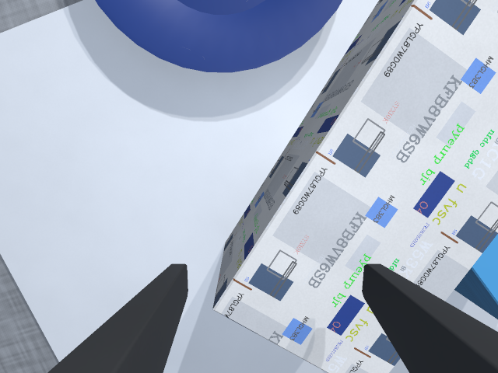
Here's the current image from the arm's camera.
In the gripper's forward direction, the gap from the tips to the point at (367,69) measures 0.02 m.
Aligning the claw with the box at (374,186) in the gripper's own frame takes 0.04 m to the right and 0.03 m up.
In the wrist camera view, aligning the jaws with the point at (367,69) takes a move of 0.04 m to the right and 0.07 m up.
